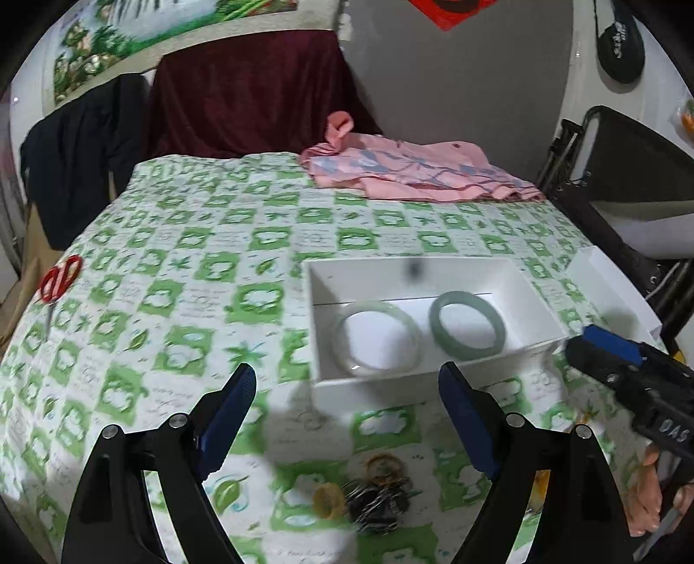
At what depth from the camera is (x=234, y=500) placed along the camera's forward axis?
4.06 inches

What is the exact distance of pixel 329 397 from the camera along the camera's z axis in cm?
12.8

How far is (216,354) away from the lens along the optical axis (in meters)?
0.168

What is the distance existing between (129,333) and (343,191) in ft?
1.046

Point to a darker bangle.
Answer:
(468, 325)

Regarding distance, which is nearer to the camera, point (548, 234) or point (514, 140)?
point (548, 234)

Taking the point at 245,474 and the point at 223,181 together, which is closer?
the point at 245,474

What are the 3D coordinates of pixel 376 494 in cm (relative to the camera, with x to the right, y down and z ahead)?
(1.4, 10.2, 10.9)

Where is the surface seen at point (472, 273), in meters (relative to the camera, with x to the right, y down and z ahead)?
(0.108, -0.019, 0.215)

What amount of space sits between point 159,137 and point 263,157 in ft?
0.941

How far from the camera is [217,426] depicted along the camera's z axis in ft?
0.232

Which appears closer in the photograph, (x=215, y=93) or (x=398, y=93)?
(x=215, y=93)

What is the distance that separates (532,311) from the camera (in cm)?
18.6

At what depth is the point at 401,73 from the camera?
530 millimetres

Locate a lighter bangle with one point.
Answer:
(376,338)

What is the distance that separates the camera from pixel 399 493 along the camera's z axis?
0.111 m

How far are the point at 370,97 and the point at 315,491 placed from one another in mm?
802

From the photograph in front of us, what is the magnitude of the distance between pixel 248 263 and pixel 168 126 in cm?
48.7

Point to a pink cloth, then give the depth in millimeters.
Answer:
[415,170], 424 millimeters

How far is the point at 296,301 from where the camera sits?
211 mm
